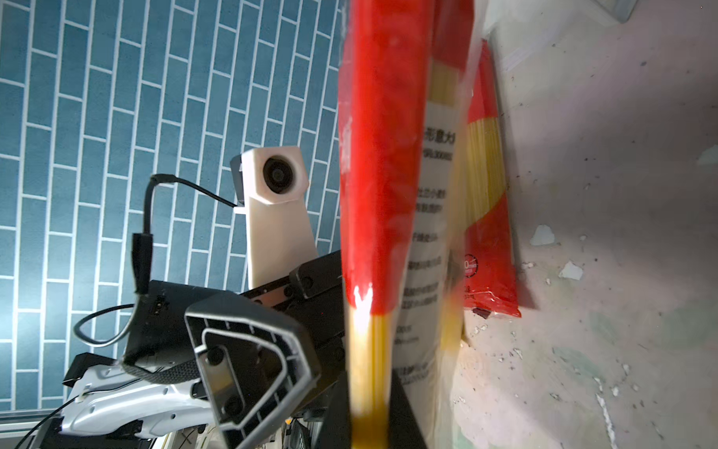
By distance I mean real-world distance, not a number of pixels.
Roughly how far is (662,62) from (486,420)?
29.3cm

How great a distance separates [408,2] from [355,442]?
9.7 centimetres

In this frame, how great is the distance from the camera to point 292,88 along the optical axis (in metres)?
0.644

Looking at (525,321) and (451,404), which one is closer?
(525,321)

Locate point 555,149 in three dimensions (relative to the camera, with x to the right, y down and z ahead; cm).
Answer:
(16.9, -6.1, 22.7)

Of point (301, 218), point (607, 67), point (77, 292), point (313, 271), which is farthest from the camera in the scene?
point (77, 292)

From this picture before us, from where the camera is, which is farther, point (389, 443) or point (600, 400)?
point (600, 400)

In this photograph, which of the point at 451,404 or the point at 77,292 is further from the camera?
the point at 77,292

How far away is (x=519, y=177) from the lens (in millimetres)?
258

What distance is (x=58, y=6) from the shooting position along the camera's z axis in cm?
50.6

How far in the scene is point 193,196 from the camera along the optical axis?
23.73 inches

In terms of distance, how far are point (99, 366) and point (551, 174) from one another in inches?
18.68

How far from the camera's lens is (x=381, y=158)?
0.201 feet

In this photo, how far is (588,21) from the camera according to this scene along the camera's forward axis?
21.7cm

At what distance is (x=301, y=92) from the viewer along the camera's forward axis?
25.66 inches

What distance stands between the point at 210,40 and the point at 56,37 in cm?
24.9

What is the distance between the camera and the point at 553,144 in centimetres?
22.9

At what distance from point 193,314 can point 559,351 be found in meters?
0.245

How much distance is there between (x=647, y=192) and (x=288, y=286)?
0.229m

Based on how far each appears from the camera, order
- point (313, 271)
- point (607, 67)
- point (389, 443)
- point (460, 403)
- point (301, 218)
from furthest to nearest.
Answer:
point (460, 403) > point (607, 67) > point (301, 218) > point (313, 271) > point (389, 443)

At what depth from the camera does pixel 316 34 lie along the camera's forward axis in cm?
64.9

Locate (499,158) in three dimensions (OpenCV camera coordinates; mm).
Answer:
(143, -62, 268)

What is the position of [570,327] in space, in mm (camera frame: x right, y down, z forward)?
(159, 72, 195)
